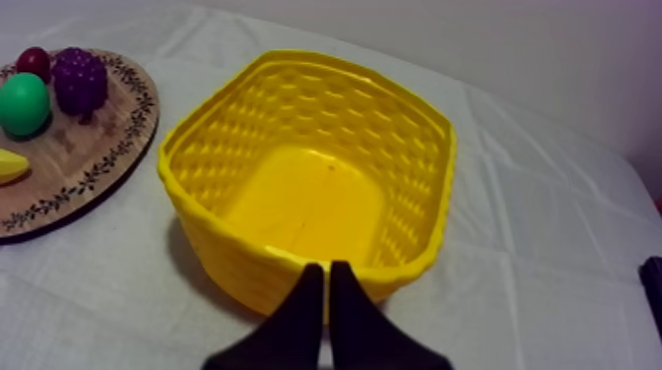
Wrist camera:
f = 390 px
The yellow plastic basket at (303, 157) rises 10 cm from the table.
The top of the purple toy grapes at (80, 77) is 5 cm above the table.
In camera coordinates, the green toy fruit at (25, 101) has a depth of 27 cm.
